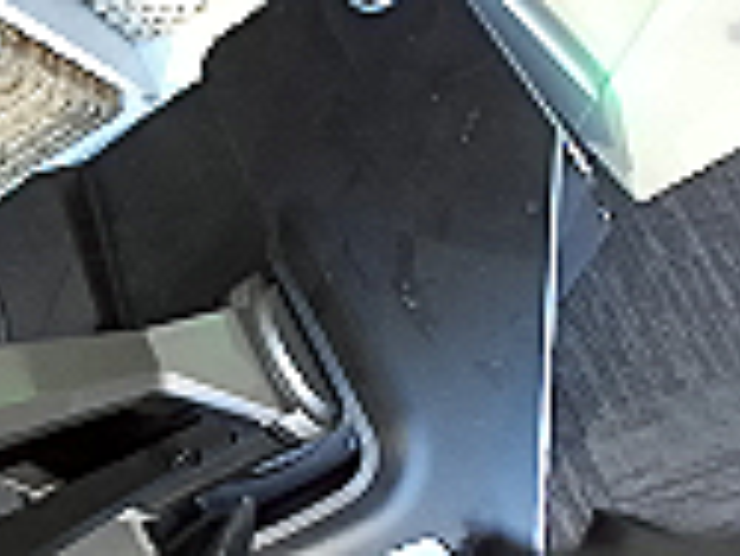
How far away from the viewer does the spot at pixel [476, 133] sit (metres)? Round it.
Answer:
0.40 m
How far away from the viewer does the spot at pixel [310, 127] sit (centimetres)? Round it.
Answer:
44 cm
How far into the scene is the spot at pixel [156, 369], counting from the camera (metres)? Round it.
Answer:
0.25 m
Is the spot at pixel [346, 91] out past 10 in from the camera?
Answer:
yes
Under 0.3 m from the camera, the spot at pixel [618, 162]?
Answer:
no
